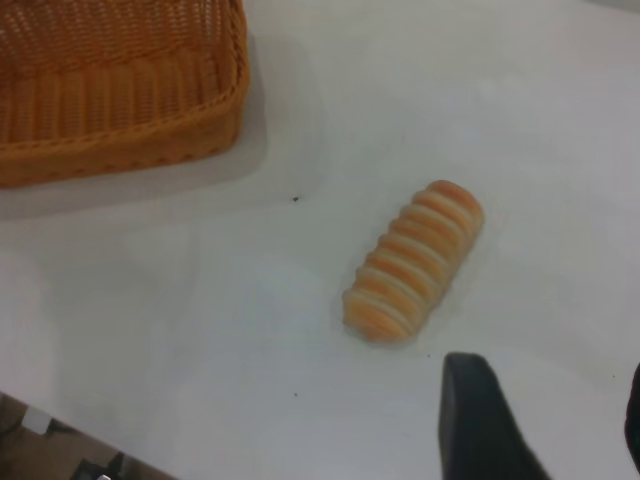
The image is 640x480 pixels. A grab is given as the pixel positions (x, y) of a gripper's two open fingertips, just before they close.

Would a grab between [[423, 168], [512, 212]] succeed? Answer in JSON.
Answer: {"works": false, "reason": "slips"}

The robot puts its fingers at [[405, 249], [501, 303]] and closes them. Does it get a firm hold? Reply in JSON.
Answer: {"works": false, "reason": "finger_hits_object"}

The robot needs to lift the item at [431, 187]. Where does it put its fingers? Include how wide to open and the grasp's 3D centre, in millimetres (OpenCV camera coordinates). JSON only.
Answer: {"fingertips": [[369, 241], [461, 292]], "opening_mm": 84, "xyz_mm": [78, 16, 481]}

